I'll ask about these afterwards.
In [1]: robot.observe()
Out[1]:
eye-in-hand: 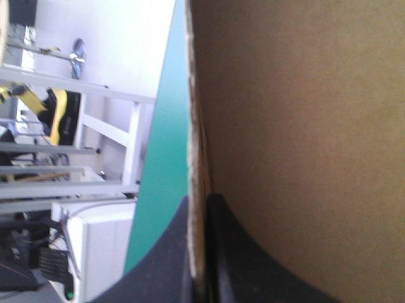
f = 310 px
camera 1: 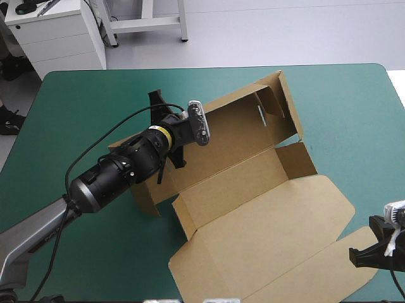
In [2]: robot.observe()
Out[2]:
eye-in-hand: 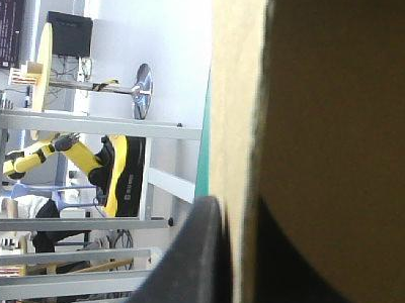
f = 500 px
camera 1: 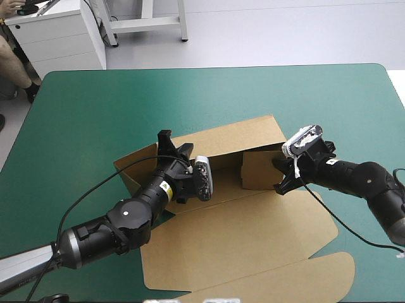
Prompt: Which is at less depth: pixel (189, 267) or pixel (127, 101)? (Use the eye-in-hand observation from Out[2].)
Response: pixel (189, 267)

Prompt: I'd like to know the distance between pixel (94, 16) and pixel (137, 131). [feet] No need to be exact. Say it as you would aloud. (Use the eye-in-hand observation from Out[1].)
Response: five feet

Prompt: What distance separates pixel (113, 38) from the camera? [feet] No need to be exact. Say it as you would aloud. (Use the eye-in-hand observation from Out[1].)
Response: nine feet

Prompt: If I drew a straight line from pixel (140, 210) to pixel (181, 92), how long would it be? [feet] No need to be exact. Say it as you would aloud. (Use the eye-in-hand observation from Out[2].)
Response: three feet

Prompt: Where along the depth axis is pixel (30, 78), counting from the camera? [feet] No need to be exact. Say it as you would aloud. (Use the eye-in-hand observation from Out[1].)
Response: five feet

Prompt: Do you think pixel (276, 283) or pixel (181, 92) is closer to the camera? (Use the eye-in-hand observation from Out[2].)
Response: pixel (276, 283)

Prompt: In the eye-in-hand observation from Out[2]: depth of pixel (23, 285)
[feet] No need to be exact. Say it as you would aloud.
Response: six feet

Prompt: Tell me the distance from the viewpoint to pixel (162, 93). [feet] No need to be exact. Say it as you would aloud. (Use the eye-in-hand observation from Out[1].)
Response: two feet

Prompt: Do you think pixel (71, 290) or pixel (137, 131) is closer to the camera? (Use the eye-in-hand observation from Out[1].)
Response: pixel (71, 290)

